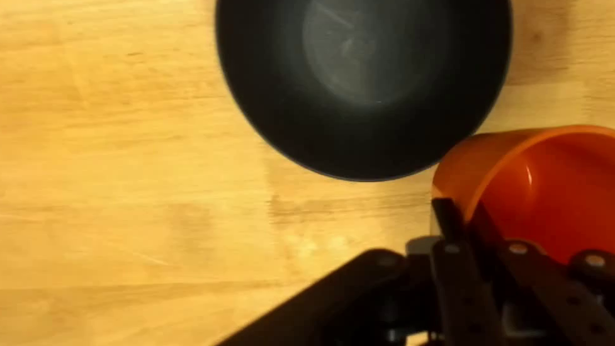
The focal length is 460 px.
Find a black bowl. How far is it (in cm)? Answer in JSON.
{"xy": [364, 36], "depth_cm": 32.7}
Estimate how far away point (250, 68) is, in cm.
29.3
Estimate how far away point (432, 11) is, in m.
0.318
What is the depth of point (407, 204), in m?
0.370
